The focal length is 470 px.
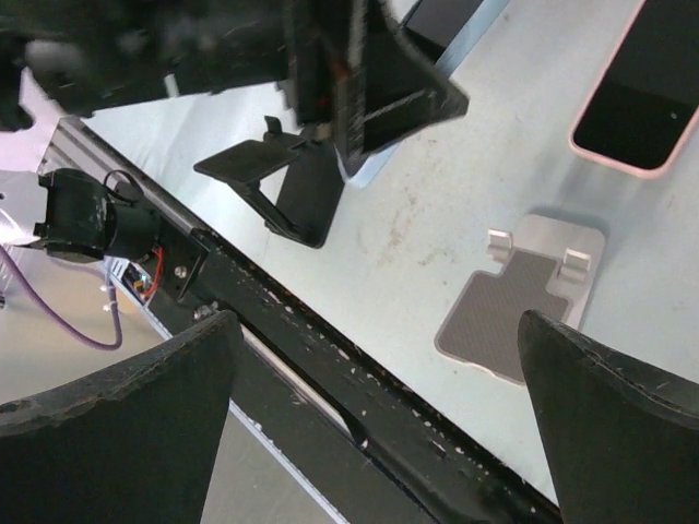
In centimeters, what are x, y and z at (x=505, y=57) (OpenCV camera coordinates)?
(13.5, -17.8, 39.9)

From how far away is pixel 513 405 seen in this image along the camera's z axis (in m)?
0.360

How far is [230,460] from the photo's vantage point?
1.617 ft

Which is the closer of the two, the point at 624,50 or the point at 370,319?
the point at 624,50

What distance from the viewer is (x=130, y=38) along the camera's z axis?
0.644 ft

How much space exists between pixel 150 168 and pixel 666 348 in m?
0.605

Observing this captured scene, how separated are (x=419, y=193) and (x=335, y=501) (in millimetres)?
289

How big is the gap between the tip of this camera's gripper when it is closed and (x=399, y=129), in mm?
138

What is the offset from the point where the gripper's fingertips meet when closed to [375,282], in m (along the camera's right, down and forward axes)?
(0.015, 0.001, 0.287)

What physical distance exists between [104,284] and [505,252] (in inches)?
21.28

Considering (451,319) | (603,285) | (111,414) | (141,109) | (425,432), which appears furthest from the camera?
(141,109)

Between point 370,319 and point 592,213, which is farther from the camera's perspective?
point 370,319

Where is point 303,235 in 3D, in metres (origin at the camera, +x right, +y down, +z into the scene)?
(-0.044, -0.026, 0.465)

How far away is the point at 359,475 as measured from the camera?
0.414 m

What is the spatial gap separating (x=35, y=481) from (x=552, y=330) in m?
0.108

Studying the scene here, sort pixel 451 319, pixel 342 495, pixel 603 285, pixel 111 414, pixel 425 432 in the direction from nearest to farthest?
pixel 111 414, pixel 451 319, pixel 603 285, pixel 425 432, pixel 342 495

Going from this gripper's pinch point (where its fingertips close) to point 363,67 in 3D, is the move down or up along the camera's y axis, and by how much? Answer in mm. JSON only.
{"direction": "up", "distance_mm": 106}

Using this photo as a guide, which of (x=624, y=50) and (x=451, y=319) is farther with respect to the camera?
(x=624, y=50)

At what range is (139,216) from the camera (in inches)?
22.07

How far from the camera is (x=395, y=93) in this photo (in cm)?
23.7

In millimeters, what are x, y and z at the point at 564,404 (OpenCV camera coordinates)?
(51, 34, 108)

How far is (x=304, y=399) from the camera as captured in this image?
17.95 inches

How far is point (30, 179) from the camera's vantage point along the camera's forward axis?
0.452 m

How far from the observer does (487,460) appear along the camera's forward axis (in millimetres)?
366

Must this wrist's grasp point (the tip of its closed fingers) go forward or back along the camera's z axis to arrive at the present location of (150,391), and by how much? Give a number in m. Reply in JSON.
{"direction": "back", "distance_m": 0.055}

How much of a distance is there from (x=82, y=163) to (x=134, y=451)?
28.84 inches

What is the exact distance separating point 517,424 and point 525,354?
25.1 centimetres
